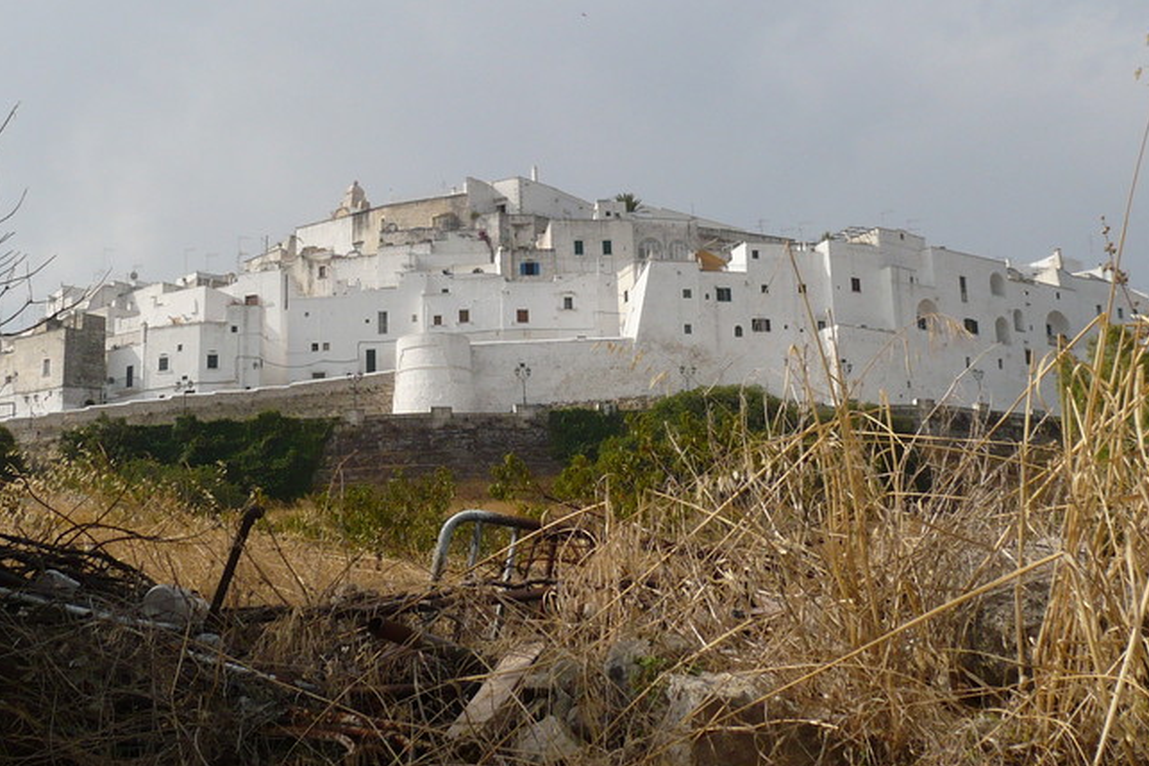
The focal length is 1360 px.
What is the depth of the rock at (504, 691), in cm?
333.0
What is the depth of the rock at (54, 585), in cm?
364.3
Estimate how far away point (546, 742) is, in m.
3.10
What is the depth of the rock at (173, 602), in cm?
371.3
